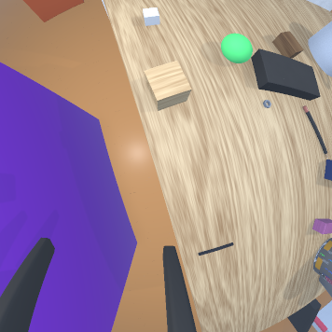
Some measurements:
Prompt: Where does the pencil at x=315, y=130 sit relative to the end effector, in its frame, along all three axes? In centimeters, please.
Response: Right: 27.7 cm; up: 7.4 cm; forward: 10.4 cm

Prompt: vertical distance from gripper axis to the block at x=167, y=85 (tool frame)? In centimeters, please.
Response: Up: 9.8 cm

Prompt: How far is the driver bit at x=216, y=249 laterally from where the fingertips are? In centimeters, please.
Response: Right: 11.2 cm

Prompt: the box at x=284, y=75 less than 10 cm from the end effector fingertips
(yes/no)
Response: No

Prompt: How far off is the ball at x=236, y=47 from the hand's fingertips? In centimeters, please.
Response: 22.9 cm

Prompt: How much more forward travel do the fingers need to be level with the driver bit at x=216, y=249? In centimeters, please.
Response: 5.6 cm

